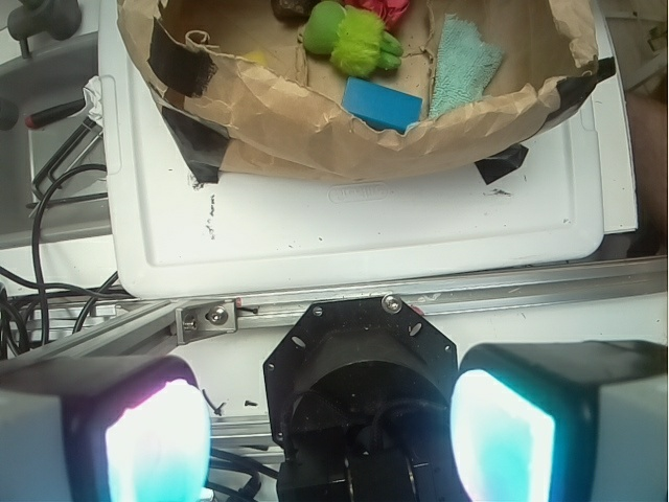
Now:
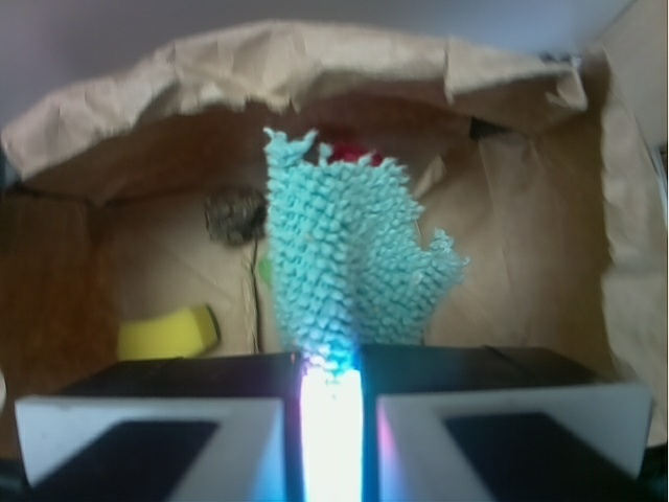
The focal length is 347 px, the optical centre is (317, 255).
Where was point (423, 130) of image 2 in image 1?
out of view
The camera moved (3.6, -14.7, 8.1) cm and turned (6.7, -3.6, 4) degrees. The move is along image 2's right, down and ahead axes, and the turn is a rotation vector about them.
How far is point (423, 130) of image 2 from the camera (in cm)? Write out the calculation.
Match in image 1: out of view, so can't triangulate
Depth ~ 20.4 cm
